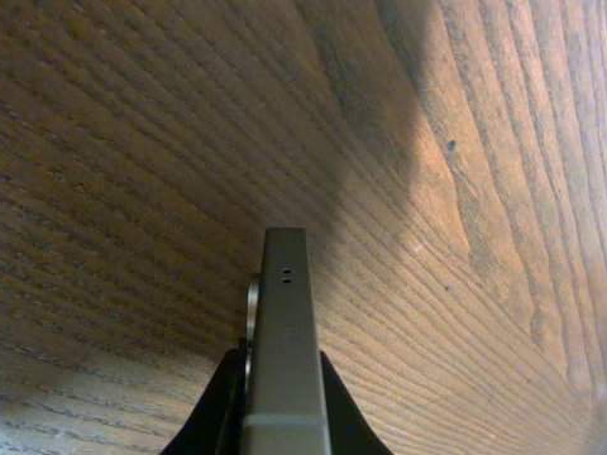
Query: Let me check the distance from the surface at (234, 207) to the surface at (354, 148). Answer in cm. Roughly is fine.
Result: 3 cm
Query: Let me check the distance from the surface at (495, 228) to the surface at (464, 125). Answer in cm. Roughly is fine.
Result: 5 cm
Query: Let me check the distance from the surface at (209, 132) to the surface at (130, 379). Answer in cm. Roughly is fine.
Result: 6 cm
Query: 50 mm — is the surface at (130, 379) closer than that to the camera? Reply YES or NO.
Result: NO
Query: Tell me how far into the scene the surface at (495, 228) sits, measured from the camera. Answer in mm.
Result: 153 mm
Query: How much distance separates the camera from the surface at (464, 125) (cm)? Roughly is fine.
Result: 12 cm
